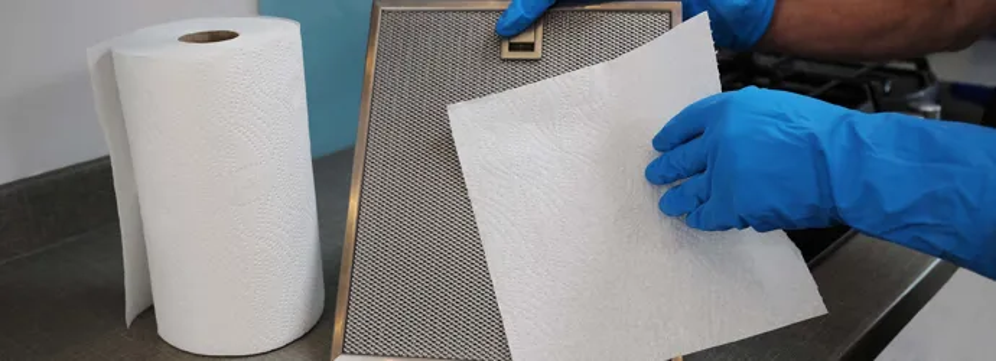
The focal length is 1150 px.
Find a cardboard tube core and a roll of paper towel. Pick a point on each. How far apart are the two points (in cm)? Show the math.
Cardboard tube core: at (208, 36), depth ≈ 86.3 cm
Roll of paper towel: at (212, 179), depth ≈ 81.6 cm
Difference across the image ≈ 10.9 cm
Depth difference = 86.3 - 81.6 = 4.7 cm
Total distance = √(difference across the image² + depth difference²) = √(10.9² + 4.7²) = 11.9 cm
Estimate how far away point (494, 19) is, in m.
0.893
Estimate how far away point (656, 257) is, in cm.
84.8
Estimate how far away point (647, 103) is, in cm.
85.6
